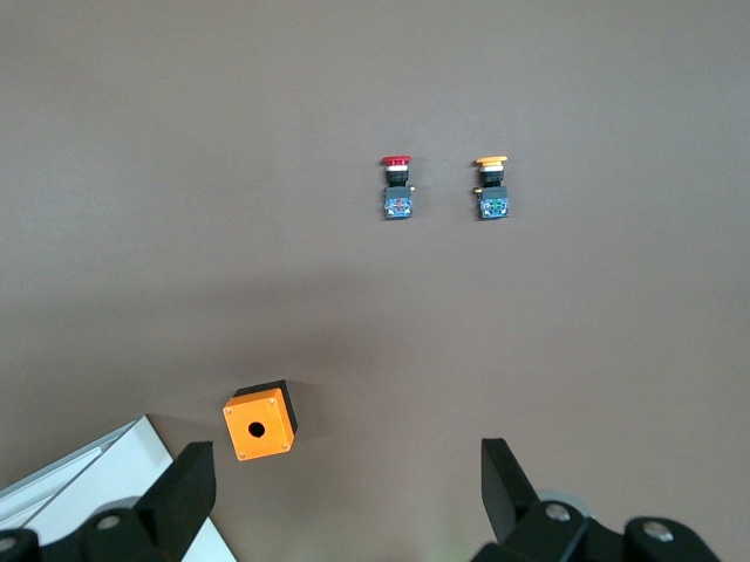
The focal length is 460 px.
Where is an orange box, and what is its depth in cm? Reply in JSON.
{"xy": [259, 415], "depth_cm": 58.7}
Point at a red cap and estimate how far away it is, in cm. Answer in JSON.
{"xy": [391, 160], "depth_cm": 56.8}
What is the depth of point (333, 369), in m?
0.641
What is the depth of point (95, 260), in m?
0.619
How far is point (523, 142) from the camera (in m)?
0.587
